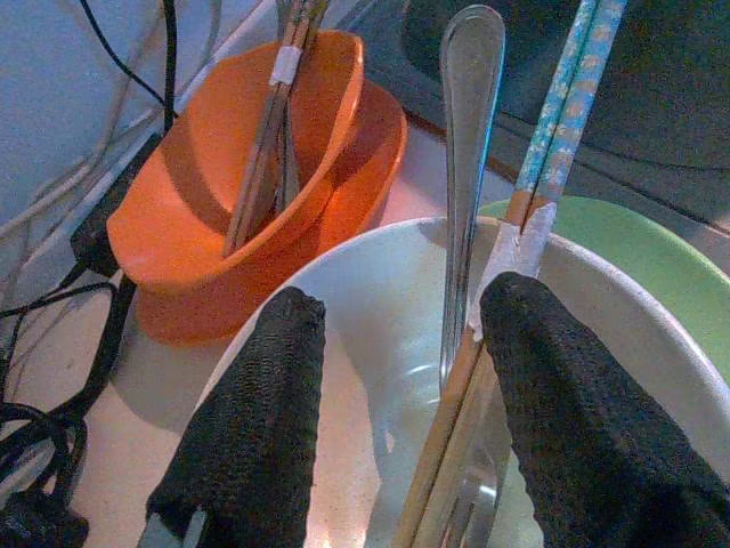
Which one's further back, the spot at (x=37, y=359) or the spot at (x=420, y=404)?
the spot at (x=37, y=359)
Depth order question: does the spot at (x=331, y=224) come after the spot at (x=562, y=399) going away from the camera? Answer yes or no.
yes
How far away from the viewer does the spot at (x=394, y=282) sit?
6.2 in
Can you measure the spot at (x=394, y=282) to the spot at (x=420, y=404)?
1.8 in
